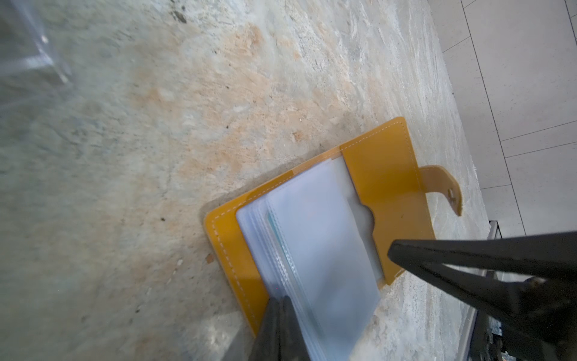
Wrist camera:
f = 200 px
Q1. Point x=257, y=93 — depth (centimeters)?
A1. Approximately 12.0 centimeters

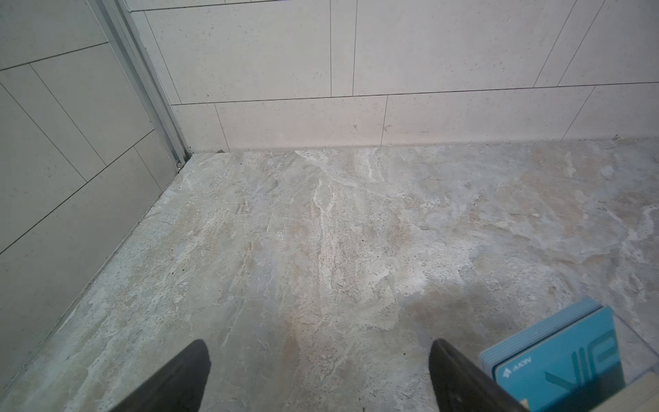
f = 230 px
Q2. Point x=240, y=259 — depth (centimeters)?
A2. Approximately 26.4 centimeters

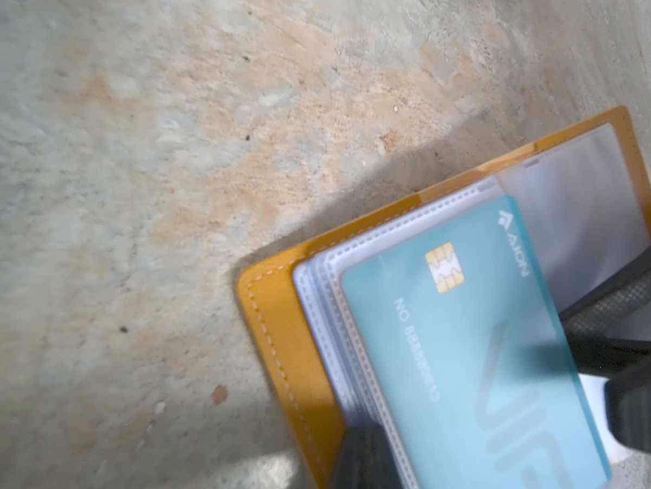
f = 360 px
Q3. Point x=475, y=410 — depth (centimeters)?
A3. Approximately 9.2 centimeters

